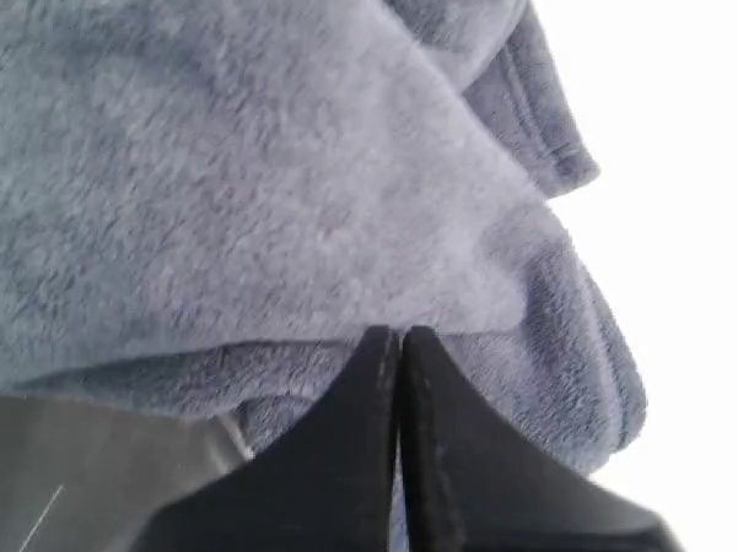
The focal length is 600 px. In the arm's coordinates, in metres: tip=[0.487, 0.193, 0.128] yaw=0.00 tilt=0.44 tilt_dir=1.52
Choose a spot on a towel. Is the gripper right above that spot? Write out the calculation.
Towel: at (283, 172)
Going straight down, the gripper lands at: (381, 339)
Error right in the image ~ -0.028 m
Error up in the image ~ 0.050 m
Image right, in the arm's axes = (cos(yaw), sin(yaw)) = (cos(0.00), sin(0.00)) = (1.000, 0.000)
Image up, in the arm's axes = (-sin(yaw), cos(yaw)) = (0.000, 1.000)
Move = error right * image right + error up * image up = -0.028 * (1.000, 0.000) + 0.050 * (0.000, 1.000) = (-0.028, 0.050) m
Goal = tip + move = (0.487, 0.193) + (-0.028, 0.050) = (0.459, 0.243) m
Length of the move = sqrt((-0.028)**2 + 0.050**2) = 0.057 m
Lined up (within 0.02 m)? 0.057 >= 0.02, so no
